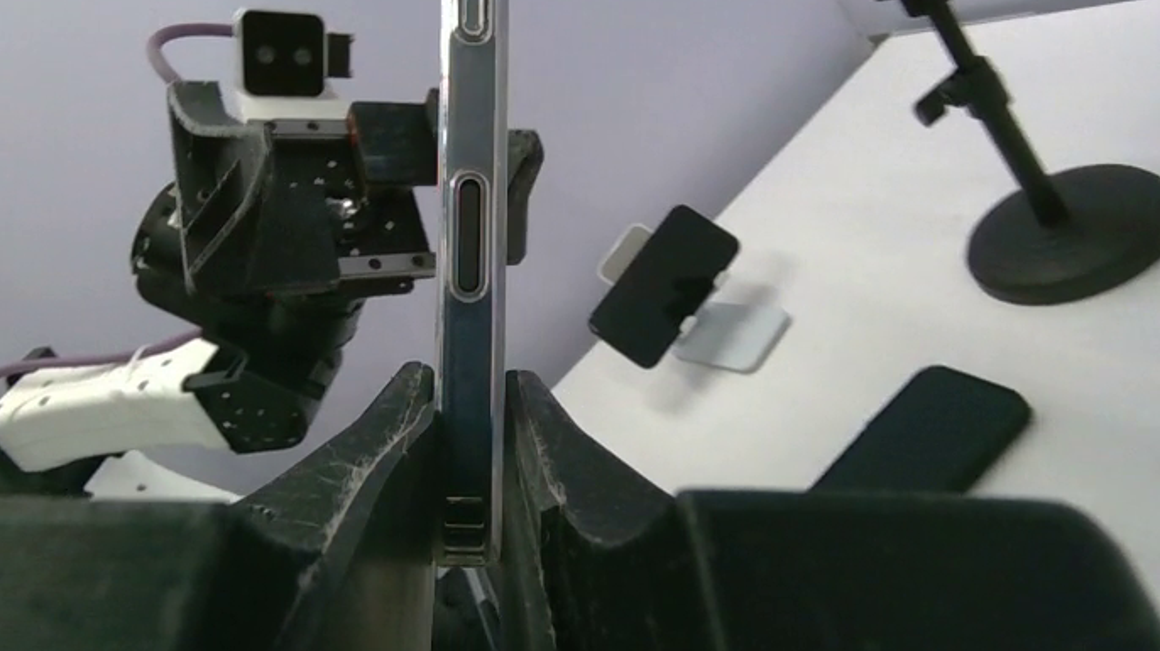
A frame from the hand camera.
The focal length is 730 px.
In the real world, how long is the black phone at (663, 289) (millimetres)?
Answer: 142 mm
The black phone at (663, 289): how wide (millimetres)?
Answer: 71 mm
